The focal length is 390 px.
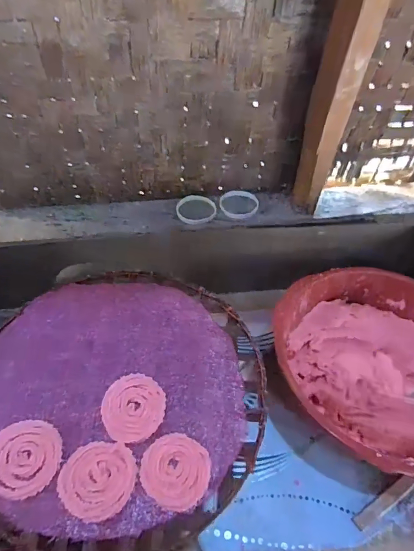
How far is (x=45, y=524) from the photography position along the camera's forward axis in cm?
38.5

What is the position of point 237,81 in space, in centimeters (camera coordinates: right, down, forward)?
(5.5, -35.1, 72.8)

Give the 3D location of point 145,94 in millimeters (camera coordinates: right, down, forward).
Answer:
(-111, -324, 719)

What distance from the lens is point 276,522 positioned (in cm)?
57.8

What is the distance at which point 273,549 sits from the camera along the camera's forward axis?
1.815 ft

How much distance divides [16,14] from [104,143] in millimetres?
241

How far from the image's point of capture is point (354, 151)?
0.916m

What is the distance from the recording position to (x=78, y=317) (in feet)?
1.804

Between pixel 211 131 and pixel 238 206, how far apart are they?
0.175 meters

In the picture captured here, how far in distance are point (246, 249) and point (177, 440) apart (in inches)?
20.40

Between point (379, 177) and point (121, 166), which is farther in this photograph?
point (379, 177)

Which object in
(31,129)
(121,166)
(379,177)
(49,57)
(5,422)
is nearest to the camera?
(5,422)

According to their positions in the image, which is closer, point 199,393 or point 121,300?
point 199,393

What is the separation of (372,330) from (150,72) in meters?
0.611

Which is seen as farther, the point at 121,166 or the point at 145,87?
the point at 121,166

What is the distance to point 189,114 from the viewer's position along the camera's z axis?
2.519 feet

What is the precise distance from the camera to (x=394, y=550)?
22.18 inches

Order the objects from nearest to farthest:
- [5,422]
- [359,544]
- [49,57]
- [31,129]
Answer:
[5,422] → [359,544] → [49,57] → [31,129]

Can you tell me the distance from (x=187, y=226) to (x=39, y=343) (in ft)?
1.448

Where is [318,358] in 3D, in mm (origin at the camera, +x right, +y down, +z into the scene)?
(208, 156, 715)

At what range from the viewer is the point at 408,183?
41.04 inches

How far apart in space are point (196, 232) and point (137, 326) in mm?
366

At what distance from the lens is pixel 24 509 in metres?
0.395
